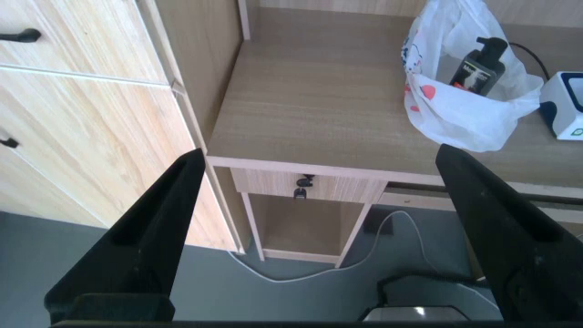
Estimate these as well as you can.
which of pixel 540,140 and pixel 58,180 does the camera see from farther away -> I'd go with pixel 58,180.
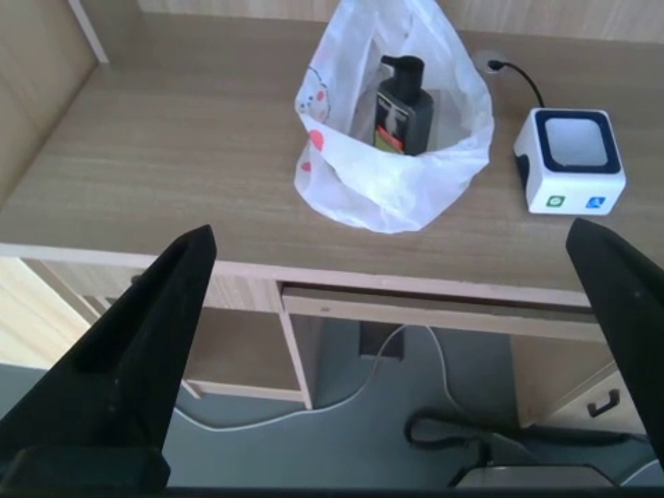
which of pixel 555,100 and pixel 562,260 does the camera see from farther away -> I'd go with pixel 555,100.
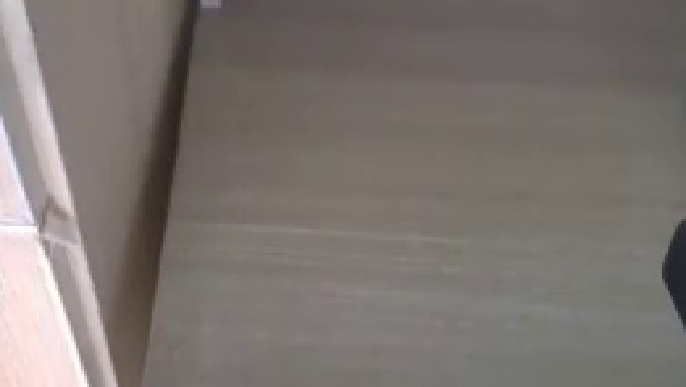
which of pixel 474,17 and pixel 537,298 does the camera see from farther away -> I'd go with pixel 474,17.
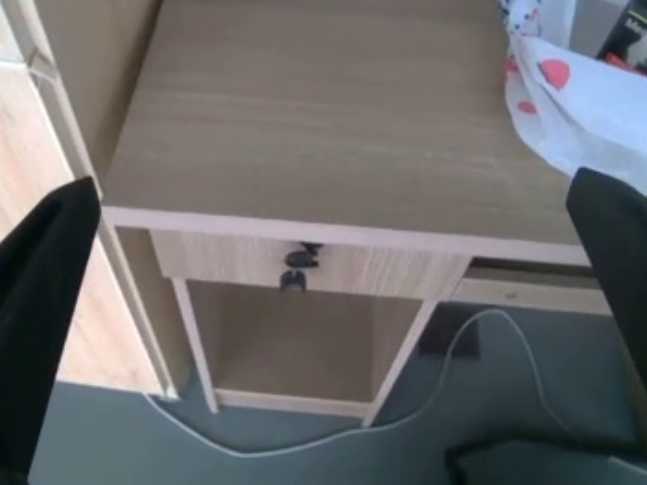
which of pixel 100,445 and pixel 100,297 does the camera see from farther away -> I'd go with pixel 100,445.
